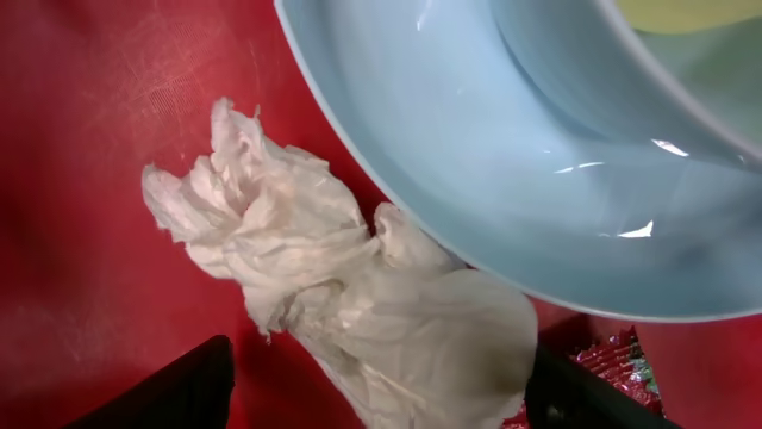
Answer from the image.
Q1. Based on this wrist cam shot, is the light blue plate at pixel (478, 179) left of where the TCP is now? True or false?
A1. False.

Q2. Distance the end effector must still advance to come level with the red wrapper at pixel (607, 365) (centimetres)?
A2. 1.0 centimetres.

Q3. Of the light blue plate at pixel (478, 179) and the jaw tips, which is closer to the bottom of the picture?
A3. The jaw tips.

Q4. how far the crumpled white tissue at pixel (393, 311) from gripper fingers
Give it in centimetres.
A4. 1.6 centimetres.

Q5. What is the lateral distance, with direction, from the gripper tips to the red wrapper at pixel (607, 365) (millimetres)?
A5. 66 millimetres right.

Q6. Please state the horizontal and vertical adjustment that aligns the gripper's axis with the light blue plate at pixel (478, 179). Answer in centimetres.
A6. 2.6 centimetres right, 3.8 centimetres up.

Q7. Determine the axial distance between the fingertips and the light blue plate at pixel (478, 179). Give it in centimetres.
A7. 2.2 centimetres.

